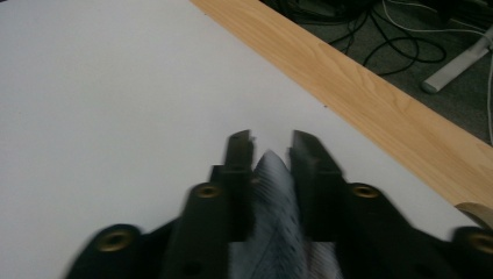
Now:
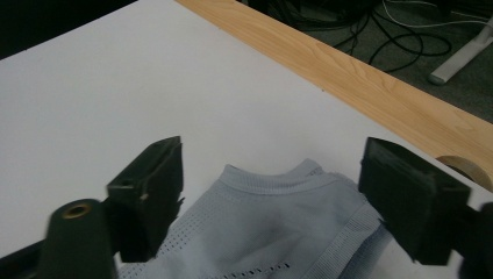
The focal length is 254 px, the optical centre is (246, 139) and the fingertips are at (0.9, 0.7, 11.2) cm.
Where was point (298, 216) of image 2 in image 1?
out of view
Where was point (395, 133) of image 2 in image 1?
[408, 167]
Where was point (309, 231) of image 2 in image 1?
out of view
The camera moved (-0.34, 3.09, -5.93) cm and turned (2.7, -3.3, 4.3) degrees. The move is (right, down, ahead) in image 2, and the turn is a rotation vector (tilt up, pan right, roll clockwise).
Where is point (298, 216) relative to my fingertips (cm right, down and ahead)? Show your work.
Same point in image 1: out of view, so can't triangulate
Estimated depth ≈ 20.0 cm
Right of the camera = (x - centre x) * depth / focal length = (298 - 246) * 20.0 / 254 = 4.1 cm
Down from the camera = (y - centre y) * depth / focal length = (216 - 139) * 20.0 / 254 = 6.1 cm
Offset = (right, down, depth) - fingertips = (4.1, 6.1, 20.0) - (0.9, 0.7, 11.2) = (3.2, 5.4, 8.8) cm
Would closing now pinch that exact spot? no
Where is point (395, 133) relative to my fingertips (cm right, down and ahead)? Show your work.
Same point in image 1: (408, 167)
Lens distortion: small
Corrected for the turn = (408, 167) rotated by (-2.7, 3.3, -4.3) degrees = (433, 167)
Shift in x = 433 - 395 = 38 px
Pixels from centre = 433 - 246 = 187 px
Depth = (focal length * move right - pixels from centre * move ahead) / shift = (254 * (-0.34) - 187 * (-5.93)) / 38 = (-86.36 - (-1108.91)) / 38 = 1022.55 / 38 = 26.9 cm
Right of the camera ≈ 16.1 cm
Down from the camera ≈ -0.6 cm
Offset = (right, down, depth) - fingertips = (16.1, -0.6, 26.9) - (0.9, 0.7, 11.2) = (15.2, -1.3, 15.7) cm
Would closing now pinch that exact spot? no
